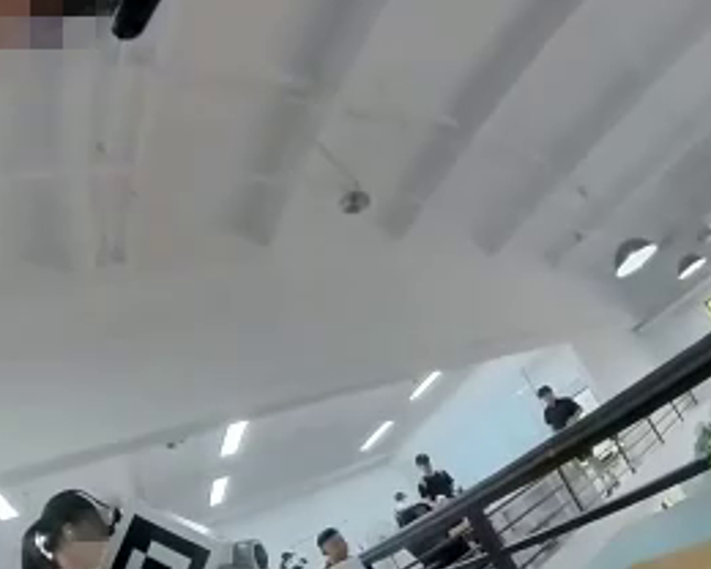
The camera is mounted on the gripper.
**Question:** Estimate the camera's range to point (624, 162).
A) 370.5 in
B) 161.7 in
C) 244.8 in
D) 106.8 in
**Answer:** B

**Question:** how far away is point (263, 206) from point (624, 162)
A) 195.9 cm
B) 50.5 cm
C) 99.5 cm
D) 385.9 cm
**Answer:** D

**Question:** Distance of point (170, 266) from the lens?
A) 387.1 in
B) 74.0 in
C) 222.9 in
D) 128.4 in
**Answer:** D

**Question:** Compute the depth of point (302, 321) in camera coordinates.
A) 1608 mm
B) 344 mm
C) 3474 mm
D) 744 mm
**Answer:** C

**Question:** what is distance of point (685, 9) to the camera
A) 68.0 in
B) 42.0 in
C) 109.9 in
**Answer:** C

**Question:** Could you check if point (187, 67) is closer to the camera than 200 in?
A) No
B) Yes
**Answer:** B

